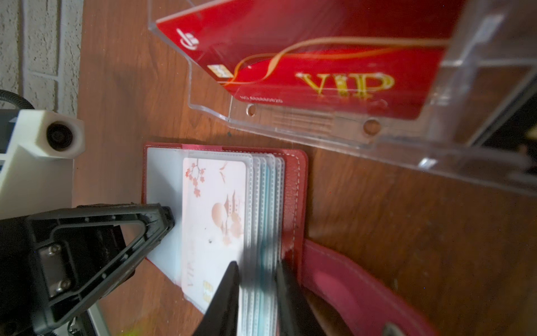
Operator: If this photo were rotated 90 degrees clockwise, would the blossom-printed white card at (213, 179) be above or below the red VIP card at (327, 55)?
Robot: above
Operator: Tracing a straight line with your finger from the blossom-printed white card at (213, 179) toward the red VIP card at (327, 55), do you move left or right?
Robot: right
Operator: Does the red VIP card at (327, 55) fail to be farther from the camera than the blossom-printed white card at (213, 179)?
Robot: yes
